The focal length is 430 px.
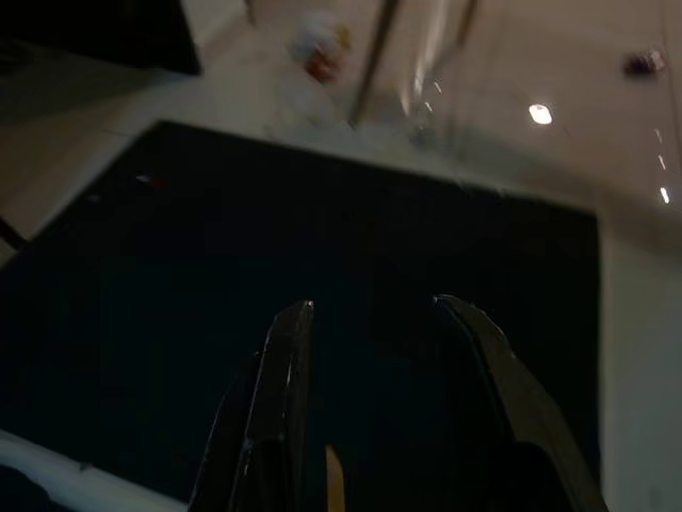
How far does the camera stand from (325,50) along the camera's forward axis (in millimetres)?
1391

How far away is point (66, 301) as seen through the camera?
0.89m

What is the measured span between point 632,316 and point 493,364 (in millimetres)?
955

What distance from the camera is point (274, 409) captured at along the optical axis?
0.07m

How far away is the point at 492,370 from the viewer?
0.08 m

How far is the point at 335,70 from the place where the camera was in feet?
4.49

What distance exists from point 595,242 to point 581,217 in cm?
7.3

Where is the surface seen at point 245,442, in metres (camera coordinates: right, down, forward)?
(-0.015, 0.030, 0.067)

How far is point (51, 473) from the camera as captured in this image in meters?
0.72

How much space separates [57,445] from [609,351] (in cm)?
100.6

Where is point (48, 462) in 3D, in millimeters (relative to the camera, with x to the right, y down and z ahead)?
(-490, 354, 726)

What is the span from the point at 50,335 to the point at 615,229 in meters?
1.21

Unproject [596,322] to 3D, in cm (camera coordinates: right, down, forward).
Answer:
(50.0, 14.1, 84.6)

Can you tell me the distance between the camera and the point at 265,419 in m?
0.07

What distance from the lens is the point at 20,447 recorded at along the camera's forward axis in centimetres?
73.9

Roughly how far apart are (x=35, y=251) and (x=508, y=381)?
1138mm

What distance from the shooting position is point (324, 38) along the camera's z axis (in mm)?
1398

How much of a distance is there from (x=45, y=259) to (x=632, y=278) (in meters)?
1.26
